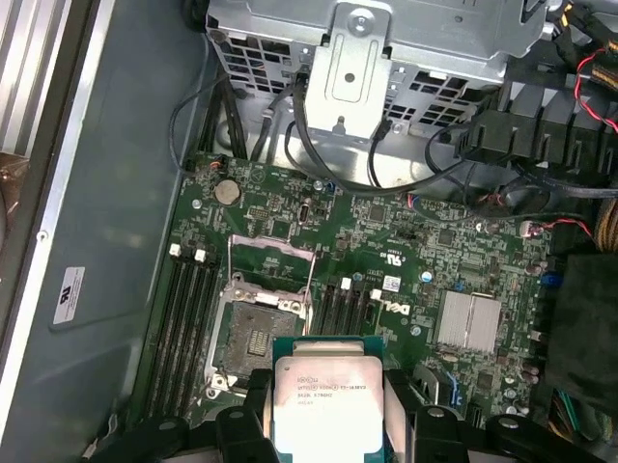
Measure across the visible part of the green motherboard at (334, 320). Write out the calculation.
True span: about 30.3 cm
Opposite edges: (158, 285), (529, 359)
Span in the image = sqrt((529 - 158)^2 + (359 - 285)^2) = 378 px
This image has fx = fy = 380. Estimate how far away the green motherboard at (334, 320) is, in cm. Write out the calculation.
Distance from the camera = focal length * true span / span in the image = 380 * 30.3 / 378 = 30.5 cm
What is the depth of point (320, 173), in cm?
32.4
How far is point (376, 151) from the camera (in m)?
0.328
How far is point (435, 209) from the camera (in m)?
0.312
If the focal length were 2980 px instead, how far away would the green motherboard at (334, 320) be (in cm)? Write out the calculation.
Distance from the camera = focal length * true span / span in the image = 2980 * 30.3 / 378 = 238.9 cm
